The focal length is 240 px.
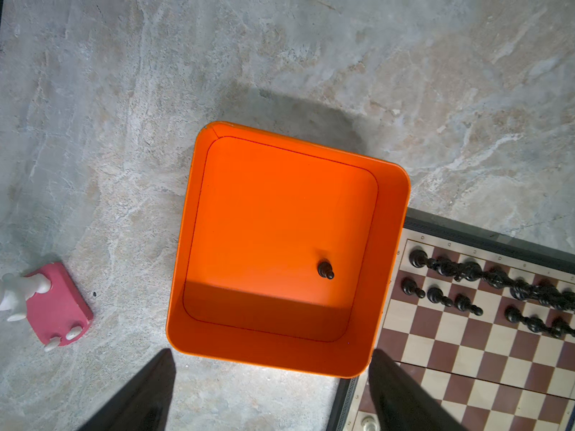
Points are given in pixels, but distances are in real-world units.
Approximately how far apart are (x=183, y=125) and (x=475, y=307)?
0.340 m

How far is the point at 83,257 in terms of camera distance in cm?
23.2

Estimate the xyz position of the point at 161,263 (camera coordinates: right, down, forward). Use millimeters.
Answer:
(-132, 47, 244)

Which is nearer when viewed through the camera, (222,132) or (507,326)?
(222,132)

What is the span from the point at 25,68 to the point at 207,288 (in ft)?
0.854

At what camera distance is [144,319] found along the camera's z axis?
0.245 meters

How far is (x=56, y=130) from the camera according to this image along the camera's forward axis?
22.1 cm

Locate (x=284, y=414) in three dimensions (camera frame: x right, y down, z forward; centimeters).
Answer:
(-0.4, 21.5, 27.5)

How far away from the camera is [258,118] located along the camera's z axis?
9.76 inches

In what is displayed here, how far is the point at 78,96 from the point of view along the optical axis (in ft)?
0.728

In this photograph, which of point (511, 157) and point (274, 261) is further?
point (511, 157)

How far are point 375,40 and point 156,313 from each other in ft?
1.146

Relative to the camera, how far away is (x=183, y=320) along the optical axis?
235 mm

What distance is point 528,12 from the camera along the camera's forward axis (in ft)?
0.918

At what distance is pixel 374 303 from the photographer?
0.230 m

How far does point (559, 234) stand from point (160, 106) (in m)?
0.465

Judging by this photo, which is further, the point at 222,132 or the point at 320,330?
the point at 320,330

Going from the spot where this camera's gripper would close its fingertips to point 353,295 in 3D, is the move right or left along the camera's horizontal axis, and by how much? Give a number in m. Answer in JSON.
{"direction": "right", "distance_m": 0.079}

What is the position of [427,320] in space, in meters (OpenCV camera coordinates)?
(0.151, 0.108, 0.273)

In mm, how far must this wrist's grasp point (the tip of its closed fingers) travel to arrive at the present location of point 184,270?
169

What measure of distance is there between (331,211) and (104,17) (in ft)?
0.920

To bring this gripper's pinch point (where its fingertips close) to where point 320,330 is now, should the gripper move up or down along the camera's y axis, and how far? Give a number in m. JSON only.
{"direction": "down", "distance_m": 0.067}

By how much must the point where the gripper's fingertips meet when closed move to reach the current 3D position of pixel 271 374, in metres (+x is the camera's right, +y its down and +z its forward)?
(-0.012, 0.114, 0.177)

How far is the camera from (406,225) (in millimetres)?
262

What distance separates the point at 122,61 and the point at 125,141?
7.0cm
